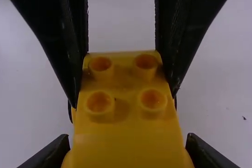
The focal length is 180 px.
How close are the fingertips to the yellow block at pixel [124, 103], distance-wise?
43 millimetres from the fingertips.
